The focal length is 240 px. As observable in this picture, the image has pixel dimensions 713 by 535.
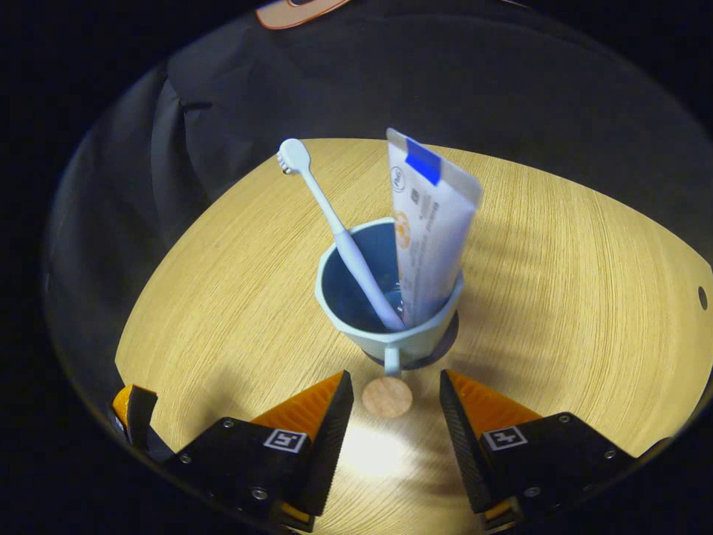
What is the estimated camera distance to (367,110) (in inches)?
15.90

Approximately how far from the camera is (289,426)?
2.98 inches

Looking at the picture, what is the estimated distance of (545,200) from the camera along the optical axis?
0.884ft

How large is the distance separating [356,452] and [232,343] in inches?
8.01

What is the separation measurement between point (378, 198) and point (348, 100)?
11.69 inches

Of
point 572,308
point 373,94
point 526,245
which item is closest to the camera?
point 572,308

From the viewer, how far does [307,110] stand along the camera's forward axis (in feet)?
1.530

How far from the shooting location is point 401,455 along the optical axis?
0.148 metres

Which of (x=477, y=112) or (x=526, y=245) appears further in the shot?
(x=477, y=112)

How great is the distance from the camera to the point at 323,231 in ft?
1.074

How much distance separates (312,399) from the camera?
10.4 centimetres

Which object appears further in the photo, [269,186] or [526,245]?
[269,186]

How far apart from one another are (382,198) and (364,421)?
1.086ft

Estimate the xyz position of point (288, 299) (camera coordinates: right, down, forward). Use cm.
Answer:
(-8.2, 4.3, 27.5)

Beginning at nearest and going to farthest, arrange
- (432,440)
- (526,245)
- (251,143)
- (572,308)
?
(432,440) < (572,308) < (526,245) < (251,143)

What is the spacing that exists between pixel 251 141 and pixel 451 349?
787mm

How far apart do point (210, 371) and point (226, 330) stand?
72 millimetres

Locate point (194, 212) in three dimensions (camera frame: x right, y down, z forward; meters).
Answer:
(-0.534, -0.202, 0.624)

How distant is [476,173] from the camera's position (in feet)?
1.097

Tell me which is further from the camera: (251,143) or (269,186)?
(251,143)

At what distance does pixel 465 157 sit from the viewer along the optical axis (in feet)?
1.200

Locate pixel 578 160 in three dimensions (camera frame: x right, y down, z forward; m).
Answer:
(0.366, -0.219, 0.232)

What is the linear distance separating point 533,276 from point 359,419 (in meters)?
0.248
